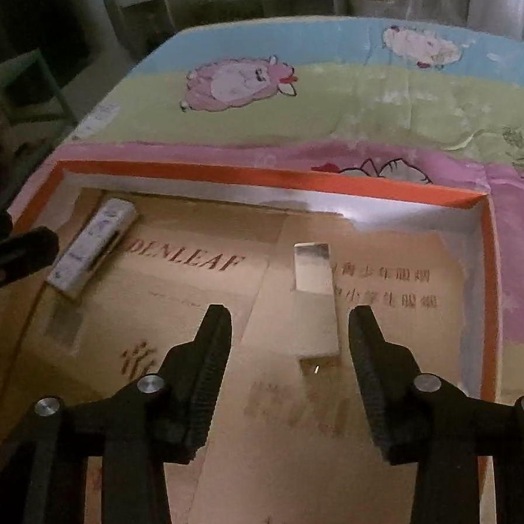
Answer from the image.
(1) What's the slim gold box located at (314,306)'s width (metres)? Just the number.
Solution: 0.019
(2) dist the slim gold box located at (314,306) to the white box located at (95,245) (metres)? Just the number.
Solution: 0.145
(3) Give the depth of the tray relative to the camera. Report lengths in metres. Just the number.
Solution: 0.197
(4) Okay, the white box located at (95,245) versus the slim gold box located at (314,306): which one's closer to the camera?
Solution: slim gold box
